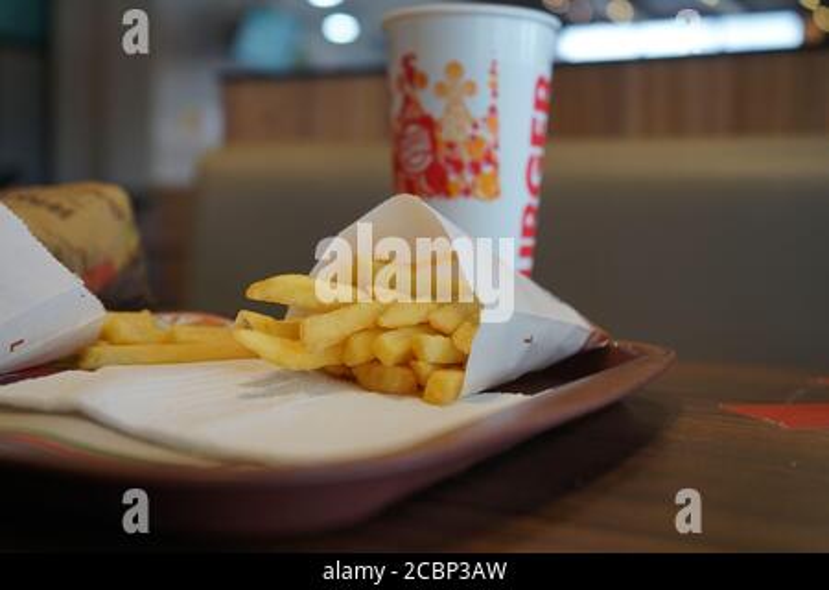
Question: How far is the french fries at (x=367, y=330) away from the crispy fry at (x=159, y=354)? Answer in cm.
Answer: 11.3 cm

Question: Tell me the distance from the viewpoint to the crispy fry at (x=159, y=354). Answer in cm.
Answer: 71.8 cm

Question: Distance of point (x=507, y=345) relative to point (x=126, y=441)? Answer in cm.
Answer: 18.2 cm

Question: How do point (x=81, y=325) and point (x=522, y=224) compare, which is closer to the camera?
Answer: point (x=81, y=325)

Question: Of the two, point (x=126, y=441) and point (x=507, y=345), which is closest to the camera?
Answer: point (x=126, y=441)

